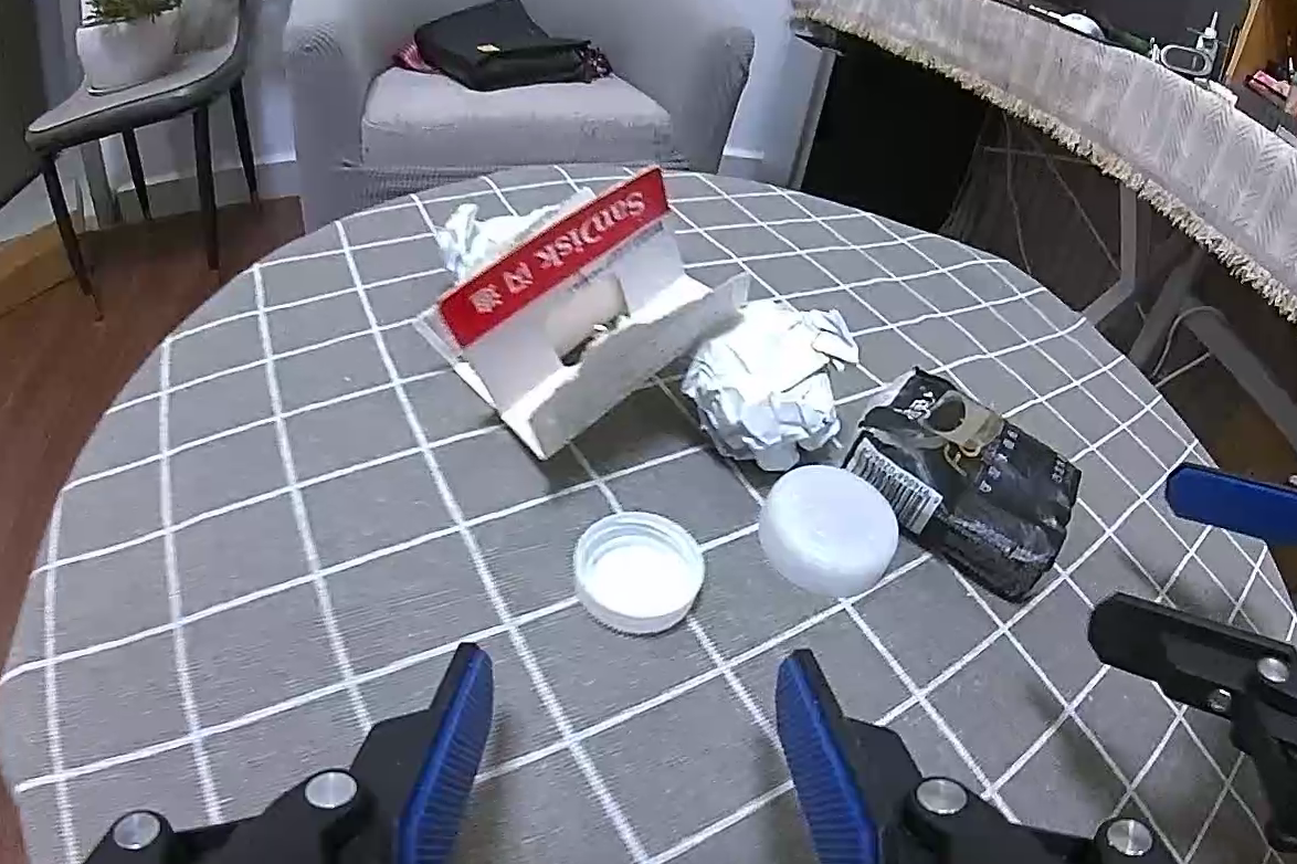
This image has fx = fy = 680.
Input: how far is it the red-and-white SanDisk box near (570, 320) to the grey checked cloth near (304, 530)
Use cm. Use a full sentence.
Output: The red-and-white SanDisk box near (570, 320) and the grey checked cloth near (304, 530) sit about 9.6 centimetres from each other.
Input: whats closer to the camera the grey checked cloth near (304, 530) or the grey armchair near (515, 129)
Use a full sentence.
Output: Comparing the grey checked cloth near (304, 530) and the grey armchair near (515, 129), the smaller distance from the camera belongs to the grey checked cloth.
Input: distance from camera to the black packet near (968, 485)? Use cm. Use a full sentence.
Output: The z-distance from the camera to the black packet near (968, 485) is 17.9 centimetres.
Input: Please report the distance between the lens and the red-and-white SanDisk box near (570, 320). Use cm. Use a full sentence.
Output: The range from the camera to the red-and-white SanDisk box near (570, 320) is 19.3 centimetres.
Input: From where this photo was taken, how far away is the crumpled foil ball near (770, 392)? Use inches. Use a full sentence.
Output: Looking through the camera, the crumpled foil ball near (770, 392) is about 7.2 inches away.
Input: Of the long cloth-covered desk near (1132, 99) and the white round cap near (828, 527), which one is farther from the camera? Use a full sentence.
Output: Of the white round cap near (828, 527) and the long cloth-covered desk near (1132, 99), the more remote from the camera is the long cloth-covered desk.
